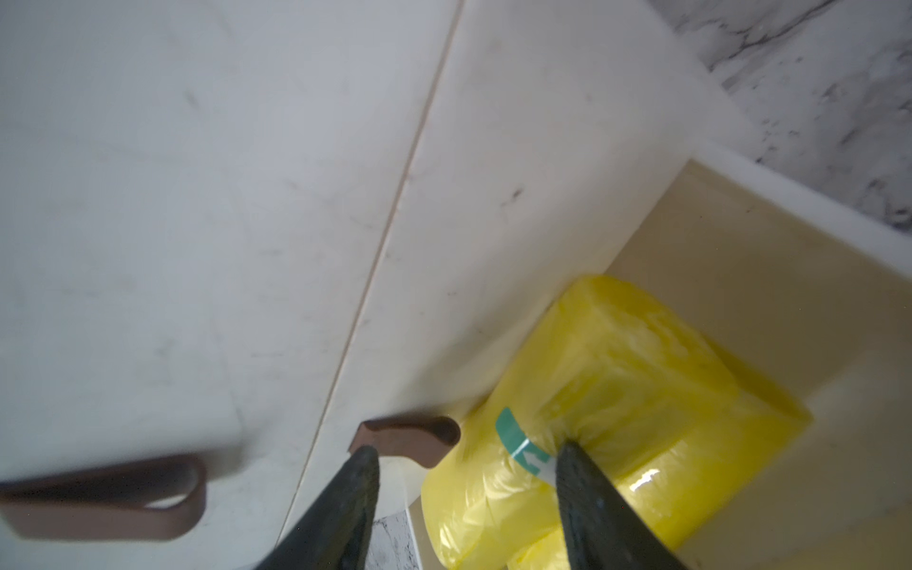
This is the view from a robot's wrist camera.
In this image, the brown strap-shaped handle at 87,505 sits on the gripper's left.
